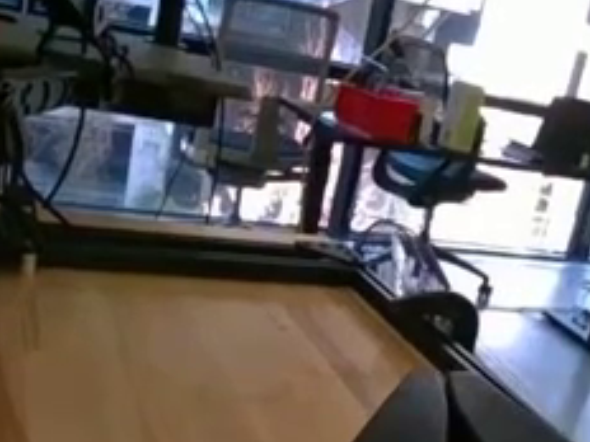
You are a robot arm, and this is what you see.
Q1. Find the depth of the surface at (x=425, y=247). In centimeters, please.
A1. approximately 366.3 cm

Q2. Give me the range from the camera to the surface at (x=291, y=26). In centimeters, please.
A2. approximately 342.2 cm

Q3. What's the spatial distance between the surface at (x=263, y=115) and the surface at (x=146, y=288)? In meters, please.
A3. approximately 2.514 m

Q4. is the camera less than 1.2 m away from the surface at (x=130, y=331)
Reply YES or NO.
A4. YES

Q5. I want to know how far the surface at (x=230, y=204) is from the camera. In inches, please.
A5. approximately 138.6 in

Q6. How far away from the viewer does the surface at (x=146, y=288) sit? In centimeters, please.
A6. approximately 73.0 cm

